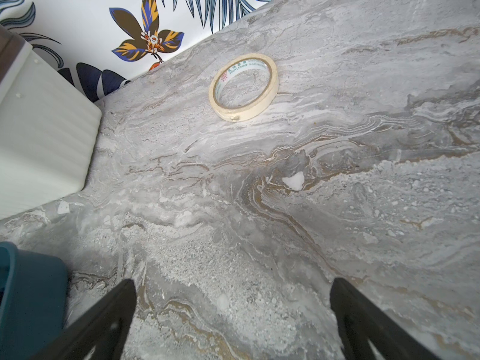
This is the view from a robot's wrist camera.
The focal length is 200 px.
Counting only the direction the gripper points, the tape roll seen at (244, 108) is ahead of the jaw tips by 195 mm.
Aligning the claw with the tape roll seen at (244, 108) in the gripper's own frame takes 9 mm right and 46 mm up.
